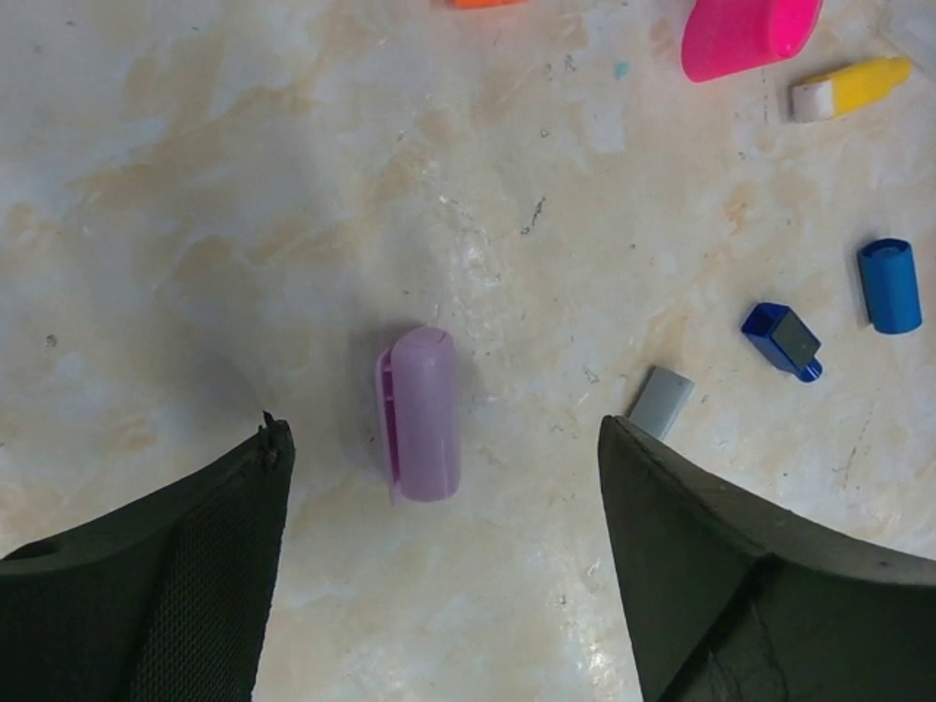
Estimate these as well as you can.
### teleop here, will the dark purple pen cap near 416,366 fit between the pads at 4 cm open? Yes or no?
Yes

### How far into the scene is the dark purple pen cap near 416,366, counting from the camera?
About 14.9 cm.

